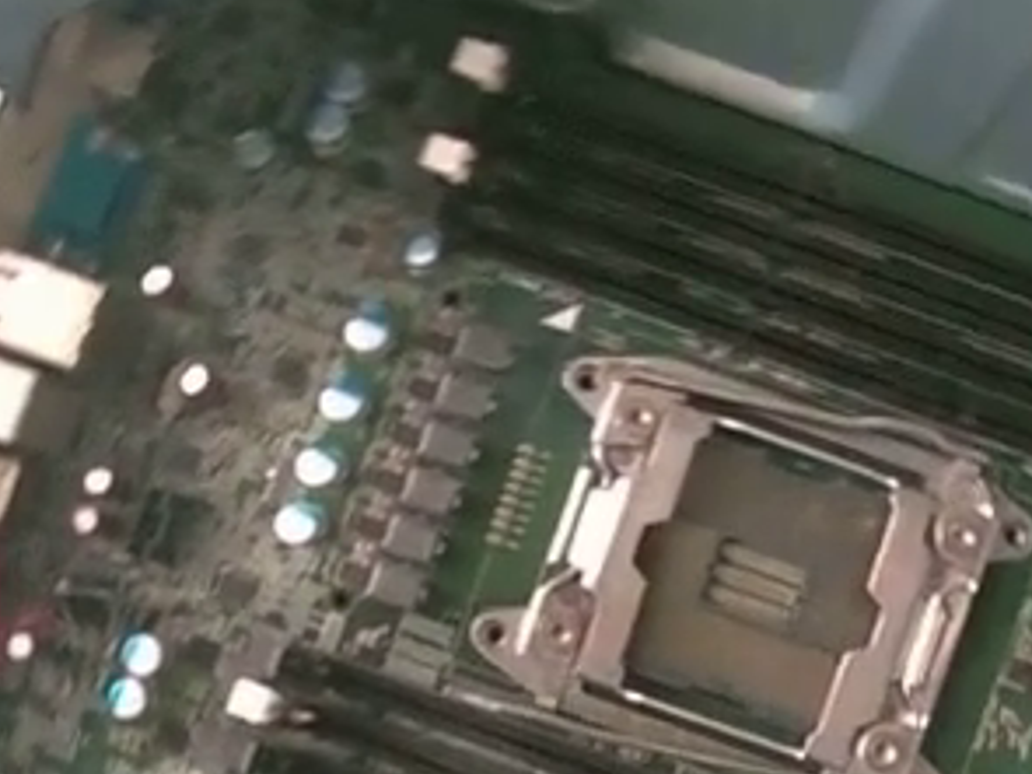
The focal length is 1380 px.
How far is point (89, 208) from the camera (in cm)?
28.6
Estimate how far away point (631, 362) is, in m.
0.287
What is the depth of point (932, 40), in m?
0.233
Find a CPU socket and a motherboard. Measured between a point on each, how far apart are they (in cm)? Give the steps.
CPU socket: pixel (764, 572), depth ≈ 28.7 cm
Motherboard: pixel (645, 569), depth ≈ 28.5 cm
Offset across the image ≈ 2.5 cm
Depth offset = 28.7 - 28.5 = 0.2 cm
Distance = √(offset across the image² + depth offset²) = √(2.5² + 0.2²) = 2.5 cm
